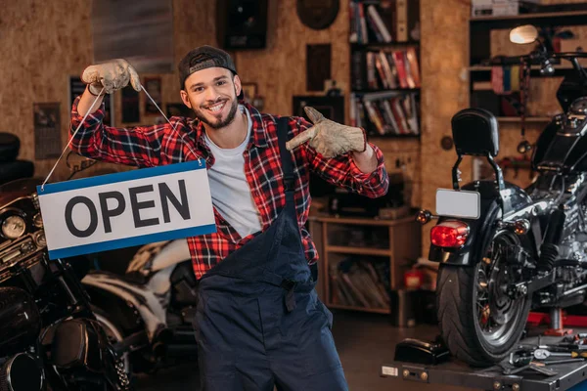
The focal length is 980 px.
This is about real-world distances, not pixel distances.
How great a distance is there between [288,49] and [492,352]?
4.51 metres

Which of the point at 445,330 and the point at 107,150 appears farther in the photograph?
the point at 445,330

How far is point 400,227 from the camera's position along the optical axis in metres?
7.30

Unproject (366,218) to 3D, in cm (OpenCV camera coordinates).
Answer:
(54, 17, 733)

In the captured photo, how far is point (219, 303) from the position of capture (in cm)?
312

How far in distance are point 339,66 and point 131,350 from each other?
373cm

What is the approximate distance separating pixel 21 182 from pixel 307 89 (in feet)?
13.7

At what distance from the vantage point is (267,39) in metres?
8.41

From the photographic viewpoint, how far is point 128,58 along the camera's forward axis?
7449 millimetres

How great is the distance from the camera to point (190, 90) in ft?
10.4

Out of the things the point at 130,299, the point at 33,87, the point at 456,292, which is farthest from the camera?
the point at 33,87

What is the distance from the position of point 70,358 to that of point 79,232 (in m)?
1.10

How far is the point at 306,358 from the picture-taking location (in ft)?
10.0

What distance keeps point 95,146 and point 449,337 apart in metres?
1.90

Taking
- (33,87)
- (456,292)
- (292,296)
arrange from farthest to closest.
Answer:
1. (33,87)
2. (456,292)
3. (292,296)

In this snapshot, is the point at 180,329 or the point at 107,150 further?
the point at 180,329

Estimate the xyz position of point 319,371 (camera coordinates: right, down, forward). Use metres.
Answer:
(0.08, 0.55, 3.05)

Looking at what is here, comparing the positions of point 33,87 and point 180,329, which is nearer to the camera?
point 180,329

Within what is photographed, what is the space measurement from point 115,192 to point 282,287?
619mm

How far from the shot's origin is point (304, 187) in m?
3.24

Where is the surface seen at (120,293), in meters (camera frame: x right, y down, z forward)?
(-0.90, 0.51, 5.14)

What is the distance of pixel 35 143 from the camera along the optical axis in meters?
6.73

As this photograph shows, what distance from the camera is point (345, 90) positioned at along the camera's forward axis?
8.04 m
